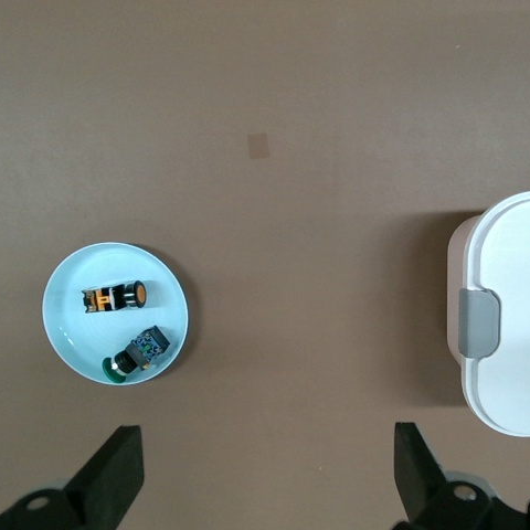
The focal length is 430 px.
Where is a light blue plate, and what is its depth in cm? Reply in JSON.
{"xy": [85, 337], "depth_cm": 55.9}
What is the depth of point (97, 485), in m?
0.117
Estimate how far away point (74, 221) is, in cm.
54.2
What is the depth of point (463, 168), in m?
0.525
